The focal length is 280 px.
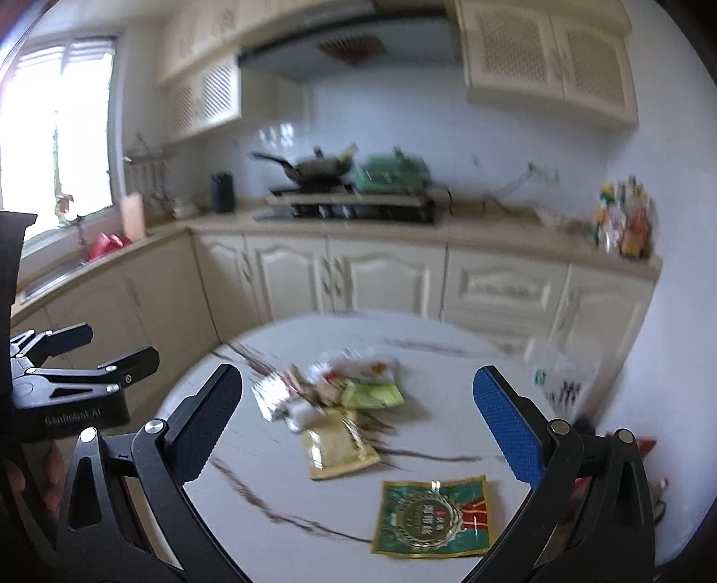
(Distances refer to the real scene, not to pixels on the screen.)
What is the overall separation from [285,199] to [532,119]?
3.992ft

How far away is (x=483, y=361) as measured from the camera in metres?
0.406

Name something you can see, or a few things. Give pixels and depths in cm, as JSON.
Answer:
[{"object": "flat green foil wrapper", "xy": [431, 515], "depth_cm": 19.5}, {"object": "round marble-patterned bench", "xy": [250, 448], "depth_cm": 27.4}]

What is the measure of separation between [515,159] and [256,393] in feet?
4.491

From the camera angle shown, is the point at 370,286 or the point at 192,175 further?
the point at 192,175

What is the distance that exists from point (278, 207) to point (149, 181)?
3.070 feet

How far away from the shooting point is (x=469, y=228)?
88.0 centimetres

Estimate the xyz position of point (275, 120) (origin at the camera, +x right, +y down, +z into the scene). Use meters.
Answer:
(-0.482, -0.983, 1.386)

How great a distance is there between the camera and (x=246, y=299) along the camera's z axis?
124.1cm

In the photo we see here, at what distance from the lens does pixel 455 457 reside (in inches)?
10.17

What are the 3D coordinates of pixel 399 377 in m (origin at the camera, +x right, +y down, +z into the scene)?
(0.064, 0.136, 0.391)

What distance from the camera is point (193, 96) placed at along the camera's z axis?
1144 mm

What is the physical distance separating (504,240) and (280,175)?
1.305 metres

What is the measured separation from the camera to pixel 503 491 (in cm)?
20.3

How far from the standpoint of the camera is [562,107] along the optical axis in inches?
27.92

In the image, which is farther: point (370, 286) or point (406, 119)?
point (406, 119)

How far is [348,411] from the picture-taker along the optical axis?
1.051ft

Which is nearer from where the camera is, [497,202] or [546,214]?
[546,214]
